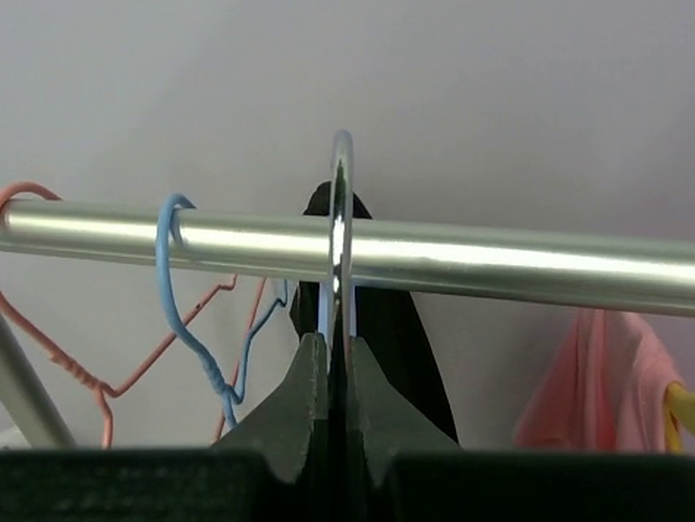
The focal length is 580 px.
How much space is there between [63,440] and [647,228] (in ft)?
1.24

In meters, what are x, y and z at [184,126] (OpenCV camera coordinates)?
(-0.116, -0.095, 0.408)

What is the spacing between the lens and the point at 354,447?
0.08 meters

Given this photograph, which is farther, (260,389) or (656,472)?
(260,389)

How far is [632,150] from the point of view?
1.140 feet

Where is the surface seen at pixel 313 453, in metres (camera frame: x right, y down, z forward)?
(-0.005, 0.026, 0.075)

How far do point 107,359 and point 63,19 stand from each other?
360 millimetres

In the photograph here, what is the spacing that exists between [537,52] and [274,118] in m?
0.17

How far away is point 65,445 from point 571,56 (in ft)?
1.16

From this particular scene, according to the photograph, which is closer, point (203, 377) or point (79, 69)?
point (79, 69)

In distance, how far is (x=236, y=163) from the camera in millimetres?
418

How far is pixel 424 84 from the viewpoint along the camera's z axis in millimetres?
352

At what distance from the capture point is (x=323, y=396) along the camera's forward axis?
3.96 inches

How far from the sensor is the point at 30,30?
38.9 centimetres

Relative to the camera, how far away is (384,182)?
0.40m

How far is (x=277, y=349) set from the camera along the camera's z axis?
0.54 m

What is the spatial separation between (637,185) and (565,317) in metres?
0.12

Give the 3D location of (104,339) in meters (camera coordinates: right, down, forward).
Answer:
(-0.251, 0.081, 0.589)

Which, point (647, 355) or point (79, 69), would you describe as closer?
point (647, 355)

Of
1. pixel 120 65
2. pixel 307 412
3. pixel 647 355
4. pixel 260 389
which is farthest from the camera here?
pixel 260 389

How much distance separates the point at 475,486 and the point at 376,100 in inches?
13.84

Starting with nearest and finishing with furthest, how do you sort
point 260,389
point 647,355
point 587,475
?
point 587,475 < point 647,355 < point 260,389

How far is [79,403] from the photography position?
2.245ft
